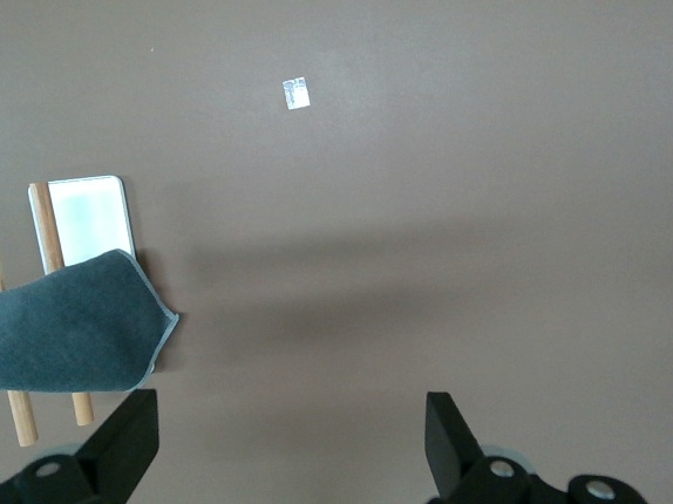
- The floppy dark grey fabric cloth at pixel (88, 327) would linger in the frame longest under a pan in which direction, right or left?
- Left.
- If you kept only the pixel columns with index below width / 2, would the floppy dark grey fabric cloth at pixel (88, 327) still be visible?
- Yes.
